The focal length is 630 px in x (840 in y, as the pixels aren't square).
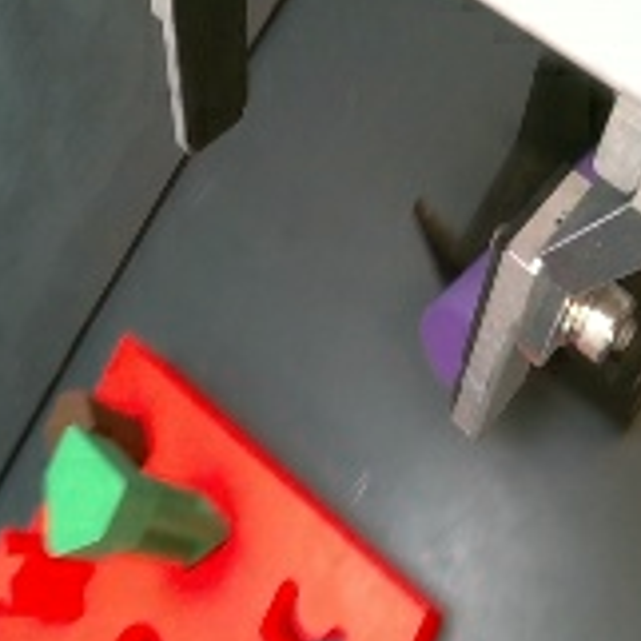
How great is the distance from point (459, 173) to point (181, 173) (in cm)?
21.3

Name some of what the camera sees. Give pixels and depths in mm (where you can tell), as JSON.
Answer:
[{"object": "fixture", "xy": [551, 145], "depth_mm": 367}, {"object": "purple peg", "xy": [463, 312]}]

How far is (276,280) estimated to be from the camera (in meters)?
0.43

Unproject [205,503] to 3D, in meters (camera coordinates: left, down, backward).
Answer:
(0.064, 0.077, -0.341)

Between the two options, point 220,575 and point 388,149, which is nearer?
point 220,575

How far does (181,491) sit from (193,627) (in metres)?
0.06

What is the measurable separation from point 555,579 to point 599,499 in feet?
0.12

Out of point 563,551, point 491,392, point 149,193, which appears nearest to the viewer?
point 491,392

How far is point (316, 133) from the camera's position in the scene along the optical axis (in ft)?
1.46

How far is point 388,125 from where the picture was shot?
16.70 inches

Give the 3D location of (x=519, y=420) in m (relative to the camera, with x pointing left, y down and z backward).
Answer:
(-0.109, 0.041, -0.346)

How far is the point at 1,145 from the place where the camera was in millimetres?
437

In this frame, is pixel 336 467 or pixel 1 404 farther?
pixel 1 404

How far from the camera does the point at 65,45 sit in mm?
440

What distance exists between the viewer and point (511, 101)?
39.6cm

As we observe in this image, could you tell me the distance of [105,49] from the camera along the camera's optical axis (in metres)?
0.45

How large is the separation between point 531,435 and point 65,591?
0.894 feet

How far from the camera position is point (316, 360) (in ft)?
1.31
